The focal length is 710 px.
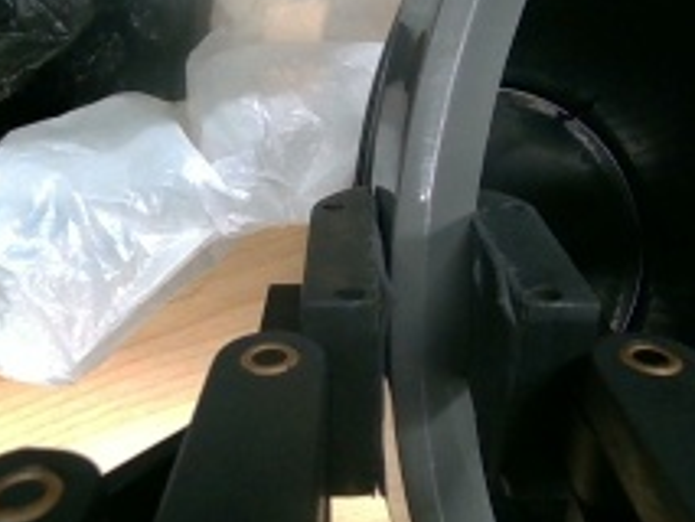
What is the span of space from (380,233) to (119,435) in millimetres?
312

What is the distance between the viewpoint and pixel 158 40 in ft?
1.193

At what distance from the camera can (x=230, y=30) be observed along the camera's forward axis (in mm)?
309

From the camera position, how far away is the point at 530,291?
0.261 feet

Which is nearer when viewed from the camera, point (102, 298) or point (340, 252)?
point (340, 252)

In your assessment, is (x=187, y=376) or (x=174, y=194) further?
(x=187, y=376)

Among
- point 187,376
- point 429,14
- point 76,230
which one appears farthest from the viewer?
point 187,376

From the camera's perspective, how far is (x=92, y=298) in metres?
0.254

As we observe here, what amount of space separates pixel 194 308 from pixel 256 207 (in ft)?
0.482

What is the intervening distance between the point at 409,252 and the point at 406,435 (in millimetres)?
25

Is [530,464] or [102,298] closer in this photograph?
[530,464]

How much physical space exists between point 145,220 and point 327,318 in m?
0.188

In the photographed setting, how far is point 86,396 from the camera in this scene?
0.365 meters

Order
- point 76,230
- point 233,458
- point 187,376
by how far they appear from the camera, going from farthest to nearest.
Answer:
1. point 187,376
2. point 76,230
3. point 233,458

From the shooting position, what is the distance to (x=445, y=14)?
85 millimetres

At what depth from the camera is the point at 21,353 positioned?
25.3cm

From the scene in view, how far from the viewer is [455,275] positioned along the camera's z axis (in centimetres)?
9.5

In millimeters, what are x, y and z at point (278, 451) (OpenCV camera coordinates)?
(-6, 16, 62)

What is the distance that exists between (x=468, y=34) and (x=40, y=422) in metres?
0.338

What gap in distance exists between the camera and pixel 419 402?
96 mm

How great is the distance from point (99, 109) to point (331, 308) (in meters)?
0.233

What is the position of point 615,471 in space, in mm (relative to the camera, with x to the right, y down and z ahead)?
(27, 21, 74)

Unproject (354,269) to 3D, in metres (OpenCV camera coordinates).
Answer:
(0.001, 0.001, 0.086)
